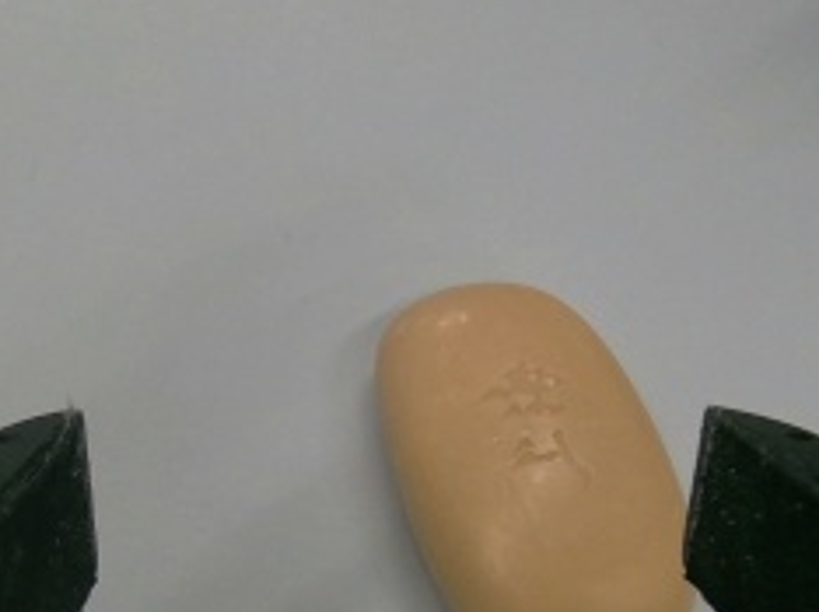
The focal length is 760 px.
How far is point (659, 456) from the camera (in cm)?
15.6
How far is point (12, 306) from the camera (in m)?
0.20
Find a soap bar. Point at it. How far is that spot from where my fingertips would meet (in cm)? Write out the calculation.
Where the fingertips would meet: at (376, 456), depth: about 11.4 cm
Soap bar: at (537, 477), depth: about 14.9 cm
Ahead = object depth - fingertip depth = 14.9 - 11.4 = 3.5 cm
Right of the fingertips: about 3.5 cm
Down from the fingertips: about 0.7 cm
Straight-line distance = sqrt(ahead^2 + right^2 + down^2) = sqrt(3.5^2 + 3.5^2 + 0.7^2) = 5.0 cm
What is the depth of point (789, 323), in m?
0.20
